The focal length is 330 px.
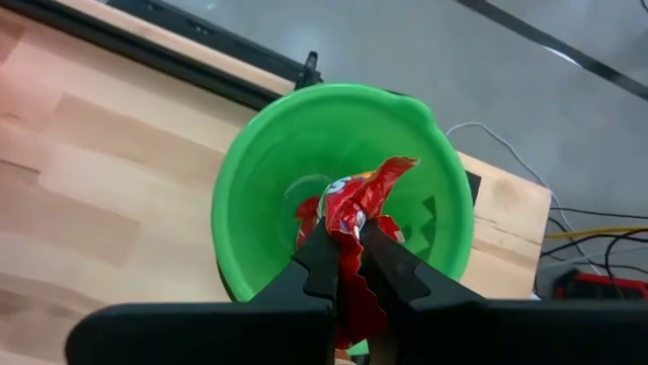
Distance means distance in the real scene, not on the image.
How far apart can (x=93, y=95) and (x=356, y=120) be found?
25.1 cm

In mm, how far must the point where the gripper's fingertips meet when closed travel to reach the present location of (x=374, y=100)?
132

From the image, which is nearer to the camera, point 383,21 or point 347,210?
point 347,210

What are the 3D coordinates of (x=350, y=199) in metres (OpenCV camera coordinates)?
(0.009, 0.006, 0.099)

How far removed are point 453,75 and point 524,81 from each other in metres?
0.355

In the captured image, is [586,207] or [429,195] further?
[586,207]

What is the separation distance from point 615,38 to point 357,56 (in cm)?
132.2

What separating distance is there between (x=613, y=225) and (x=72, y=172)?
74.61 inches

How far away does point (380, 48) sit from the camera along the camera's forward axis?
131.2 cm

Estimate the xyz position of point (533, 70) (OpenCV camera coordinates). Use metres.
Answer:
(0.941, -0.489, 1.449)

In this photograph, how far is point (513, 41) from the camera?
1449mm

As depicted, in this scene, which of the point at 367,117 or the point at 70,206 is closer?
the point at 367,117

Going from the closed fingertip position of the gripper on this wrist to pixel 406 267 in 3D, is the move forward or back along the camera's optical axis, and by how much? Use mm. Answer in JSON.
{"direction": "back", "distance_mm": 37}

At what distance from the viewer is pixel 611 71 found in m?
1.541

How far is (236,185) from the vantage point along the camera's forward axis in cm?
20.1

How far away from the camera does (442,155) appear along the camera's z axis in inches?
8.76

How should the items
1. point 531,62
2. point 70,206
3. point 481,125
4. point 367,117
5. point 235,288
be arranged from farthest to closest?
point 531,62
point 481,125
point 70,206
point 367,117
point 235,288

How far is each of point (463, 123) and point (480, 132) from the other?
0.085 m

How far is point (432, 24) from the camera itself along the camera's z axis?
1375 mm

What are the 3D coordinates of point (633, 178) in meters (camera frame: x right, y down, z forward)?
(1.422, -0.006, 1.484)

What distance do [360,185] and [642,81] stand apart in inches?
85.61

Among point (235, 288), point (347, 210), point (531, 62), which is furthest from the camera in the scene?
point (531, 62)

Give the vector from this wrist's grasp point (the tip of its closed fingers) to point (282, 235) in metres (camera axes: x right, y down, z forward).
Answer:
(-0.045, 0.031, 0.185)

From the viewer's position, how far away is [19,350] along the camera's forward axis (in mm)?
270

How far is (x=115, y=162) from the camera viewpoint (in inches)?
11.92

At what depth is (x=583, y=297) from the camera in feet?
3.888

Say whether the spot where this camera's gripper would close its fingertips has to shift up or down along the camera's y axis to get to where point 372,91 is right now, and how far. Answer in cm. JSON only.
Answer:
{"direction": "up", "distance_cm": 7.6}
